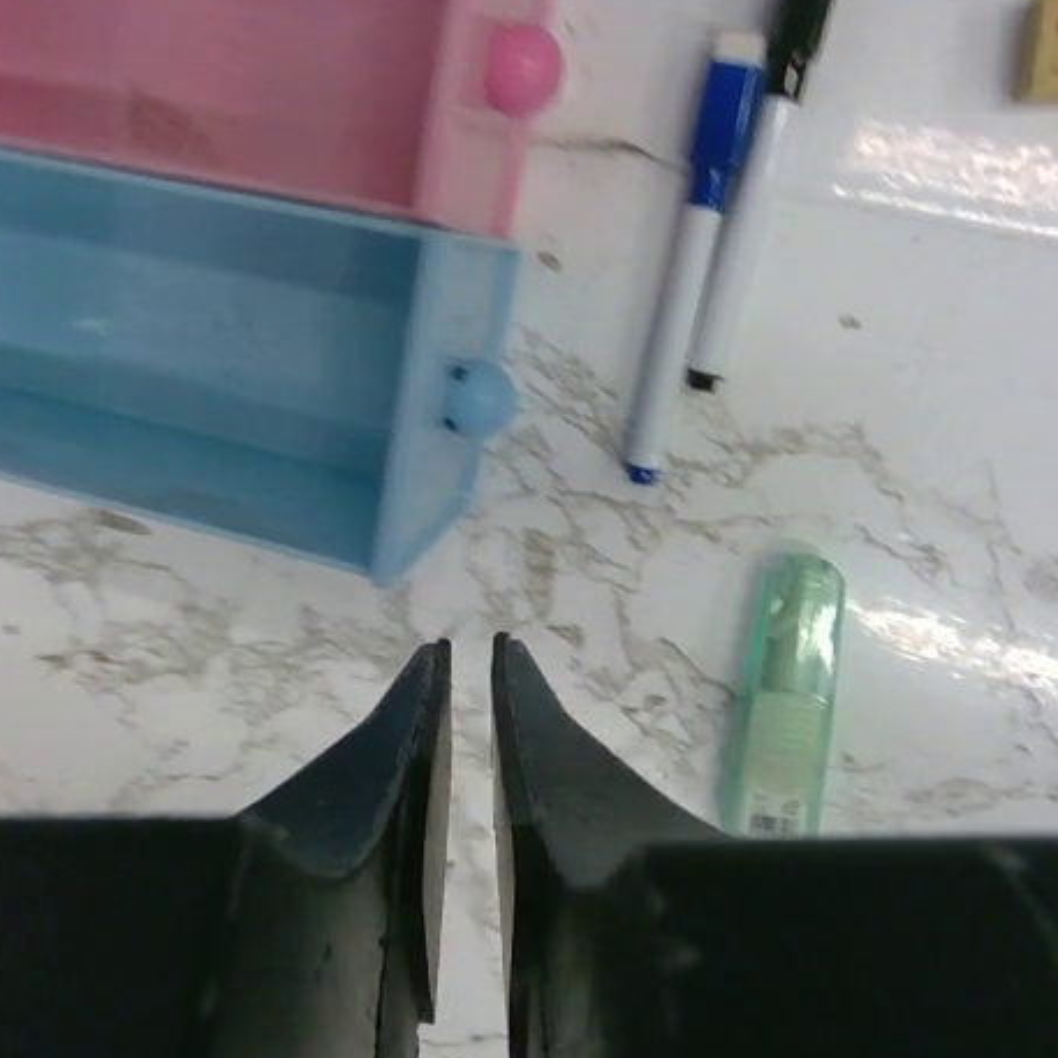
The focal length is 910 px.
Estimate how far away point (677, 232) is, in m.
0.23
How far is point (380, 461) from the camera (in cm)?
26.4
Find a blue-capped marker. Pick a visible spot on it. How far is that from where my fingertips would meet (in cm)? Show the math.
Where the fingertips would meet: at (467, 661), depth ≈ 14.9 cm
Blue-capped marker: at (735, 79), depth ≈ 21.4 cm
Forward = object depth - fingertip depth = 21.4 - 14.9 = 6.5 cm
Right of the fingertips ≈ 6.3 cm
Down from the fingertips ≈ -13.0 cm
Total distance = √(forward² + right² + down²) = √(6.5² + 6.3² + (-13.0)²) = 15.8 cm
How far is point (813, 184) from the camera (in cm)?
22.6
